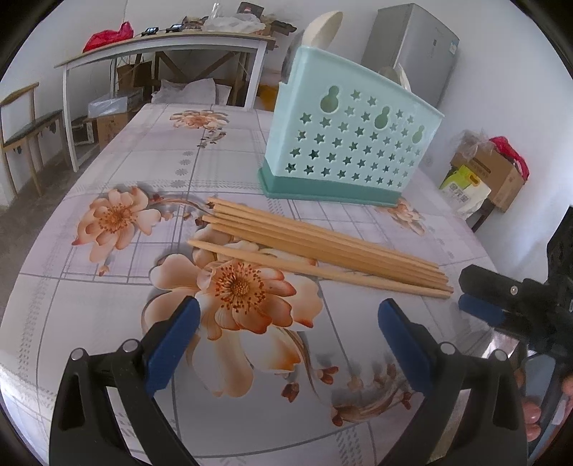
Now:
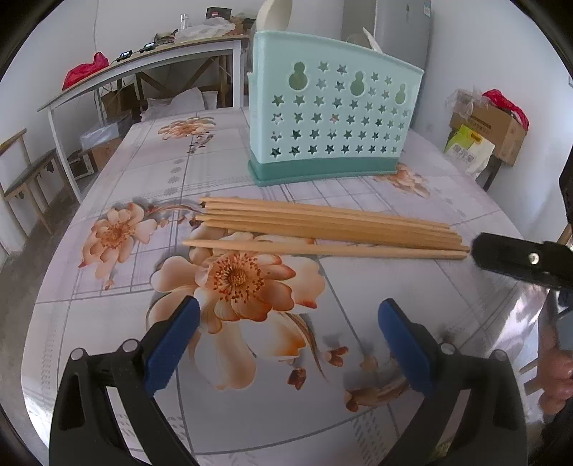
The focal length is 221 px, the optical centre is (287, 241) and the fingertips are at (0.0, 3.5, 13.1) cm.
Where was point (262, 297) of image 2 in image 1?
[263, 310]
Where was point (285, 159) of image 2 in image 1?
[298, 176]
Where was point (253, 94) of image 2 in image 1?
[281, 106]
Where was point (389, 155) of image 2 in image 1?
[393, 189]
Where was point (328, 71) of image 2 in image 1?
[359, 100]
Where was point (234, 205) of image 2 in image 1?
[241, 212]
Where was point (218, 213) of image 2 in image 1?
[225, 218]
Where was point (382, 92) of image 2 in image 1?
[402, 129]
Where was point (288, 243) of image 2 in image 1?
[292, 261]
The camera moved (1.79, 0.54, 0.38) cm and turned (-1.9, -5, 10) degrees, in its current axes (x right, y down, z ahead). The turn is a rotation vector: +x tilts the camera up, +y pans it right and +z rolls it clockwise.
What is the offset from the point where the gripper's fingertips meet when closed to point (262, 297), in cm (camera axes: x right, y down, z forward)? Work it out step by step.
In image 1: (263, 310)
Lens distortion: small
With the camera's turn undone = (263, 310) rotated by (1.9, 5, -10) degrees = (294, 303)
Disparity in x = 294 - 262 = 32 px
Pixels from centre = 294 - 287 = 7 px
Depth = (focal length · move right - pixels from centre · move ahead) / disparity = (221 · 1.79 - 7 · 0.38) / 32 = (395.59 - 2.66) / 32 = 392.93 / 32 = 12.3 cm
Right of the camera = (x - centre x) · depth / focal length = (262 - 287) · 12.3 / 221 = -1.4 cm
Down from the camera = (y - centre y) · depth / focal length = (297 - 241) · 12.3 / 221 = 3.1 cm
Offset = (right, down, depth) - fingertips = (-1.4, 3.1, 12.3) - (0.0, 3.5, 13.1) = (-1.4, -0.4, -0.8) cm
If I closed now, would that point be between the fingertips? yes
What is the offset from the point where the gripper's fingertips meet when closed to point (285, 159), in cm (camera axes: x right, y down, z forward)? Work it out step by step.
In image 1: (298, 176)
Lens distortion: small
With the camera's turn undone = (298, 176) rotated by (1.9, 5, -10) degrees = (305, 165)
Disparity in x = 305 - 285 = 20 px
Pixels from centre = 305 - 287 = 18 px
Depth = (focal length · move right - pixels from centre · move ahead) / disparity = (221 · 1.79 - 18 · 0.38) / 20 = (395.59 - 6.84) / 20 = 388.75 / 20 = 19.4 cm
Right of the camera ≈ -0.1 cm
Down from the camera ≈ -7.6 cm
Offset = (right, down, depth) - fingertips = (-0.1, -7.6, 19.4) - (0.0, 3.5, 13.1) = (-0.1, -11.1, 6.3) cm
If I closed now, would that point be between the fingertips? no
